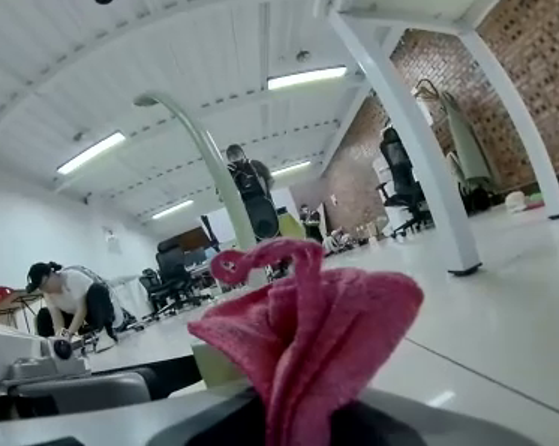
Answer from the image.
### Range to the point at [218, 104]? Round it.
~351 centimetres.

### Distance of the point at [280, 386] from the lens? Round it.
~6 centimetres.

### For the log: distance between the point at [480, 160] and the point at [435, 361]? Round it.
~234 centimetres.

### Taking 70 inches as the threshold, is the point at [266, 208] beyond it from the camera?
Yes.

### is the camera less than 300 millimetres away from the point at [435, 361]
Yes.

